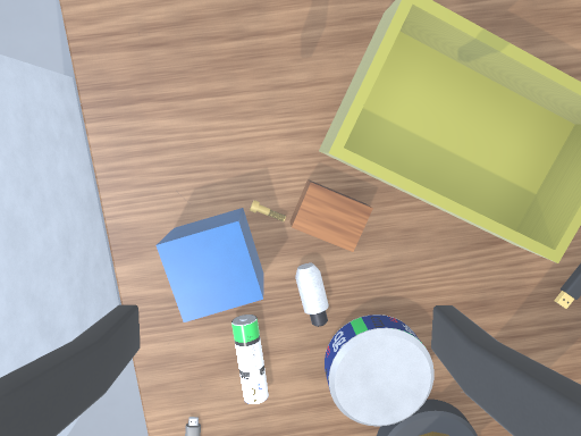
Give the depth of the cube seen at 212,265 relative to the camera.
11.5 inches

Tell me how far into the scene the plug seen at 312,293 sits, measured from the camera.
13.4 inches

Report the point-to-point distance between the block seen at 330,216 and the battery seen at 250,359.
5.2 inches

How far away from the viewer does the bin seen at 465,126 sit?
13.4 inches

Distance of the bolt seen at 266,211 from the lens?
13.3 inches

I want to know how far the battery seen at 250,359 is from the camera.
13.6 inches

